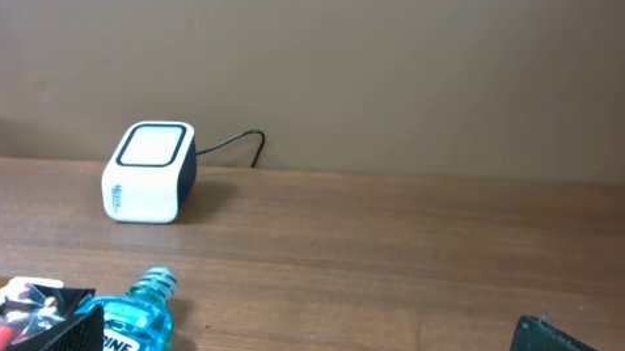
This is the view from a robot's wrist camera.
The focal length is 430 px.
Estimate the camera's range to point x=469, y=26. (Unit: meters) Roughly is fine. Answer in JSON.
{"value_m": 0.53}
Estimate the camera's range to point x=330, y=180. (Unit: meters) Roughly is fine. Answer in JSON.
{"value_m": 0.60}
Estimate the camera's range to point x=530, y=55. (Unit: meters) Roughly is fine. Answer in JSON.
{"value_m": 0.54}
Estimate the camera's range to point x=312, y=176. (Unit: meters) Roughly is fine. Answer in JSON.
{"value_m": 0.61}
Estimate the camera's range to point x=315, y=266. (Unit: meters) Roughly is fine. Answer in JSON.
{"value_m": 0.42}
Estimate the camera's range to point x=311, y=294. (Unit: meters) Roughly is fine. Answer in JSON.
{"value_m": 0.38}
